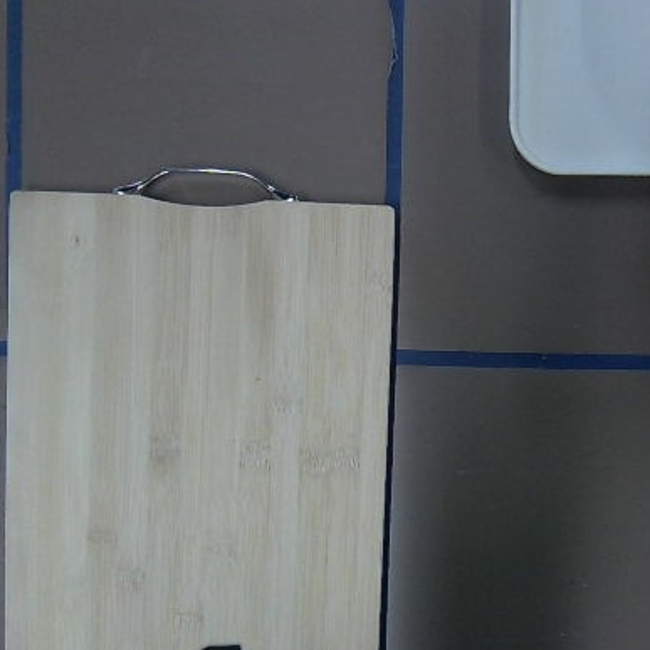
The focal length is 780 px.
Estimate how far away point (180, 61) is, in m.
0.492
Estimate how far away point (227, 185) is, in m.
0.496
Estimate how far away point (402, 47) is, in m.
0.493
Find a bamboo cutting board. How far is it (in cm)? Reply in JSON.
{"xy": [200, 348], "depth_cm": 49.4}
